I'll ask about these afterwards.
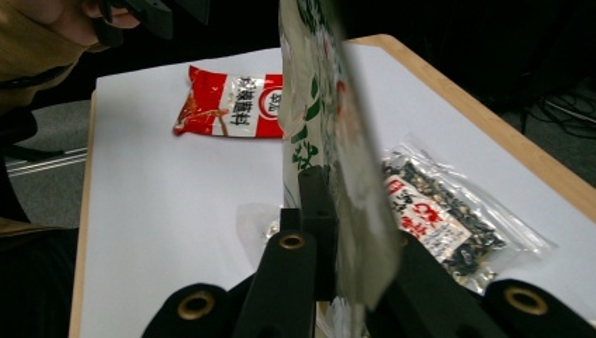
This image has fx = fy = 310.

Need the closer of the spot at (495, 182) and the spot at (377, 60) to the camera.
the spot at (495, 182)
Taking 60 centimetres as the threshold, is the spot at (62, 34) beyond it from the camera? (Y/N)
N
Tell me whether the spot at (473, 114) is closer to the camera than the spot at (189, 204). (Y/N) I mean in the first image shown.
N
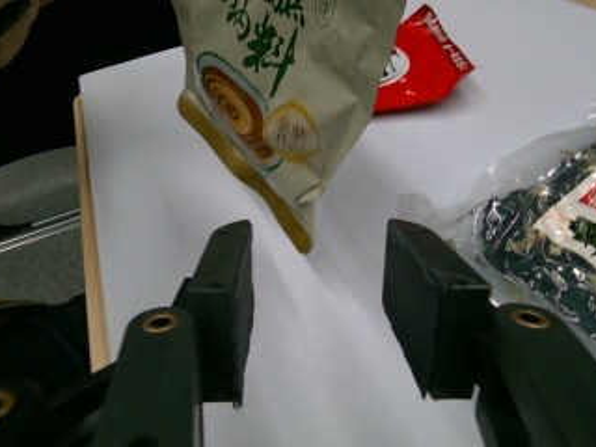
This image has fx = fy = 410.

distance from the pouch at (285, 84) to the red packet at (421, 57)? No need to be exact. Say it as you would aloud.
twenty-six centimetres
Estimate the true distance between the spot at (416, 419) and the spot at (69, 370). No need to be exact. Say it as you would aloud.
twenty-four centimetres
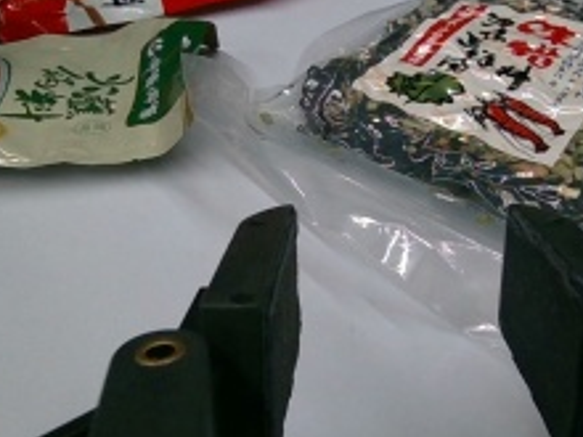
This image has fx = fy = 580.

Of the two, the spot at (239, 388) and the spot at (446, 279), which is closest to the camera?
the spot at (239, 388)
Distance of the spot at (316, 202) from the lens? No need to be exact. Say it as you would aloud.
twenty-four centimetres
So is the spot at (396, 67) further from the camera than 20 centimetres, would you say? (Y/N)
Y
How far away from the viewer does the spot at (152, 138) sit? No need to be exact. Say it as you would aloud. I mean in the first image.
forty-one centimetres
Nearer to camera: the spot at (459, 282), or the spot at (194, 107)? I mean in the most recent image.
the spot at (459, 282)
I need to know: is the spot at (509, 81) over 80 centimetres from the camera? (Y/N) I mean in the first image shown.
Y
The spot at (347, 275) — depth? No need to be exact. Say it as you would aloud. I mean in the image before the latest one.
twenty-two centimetres
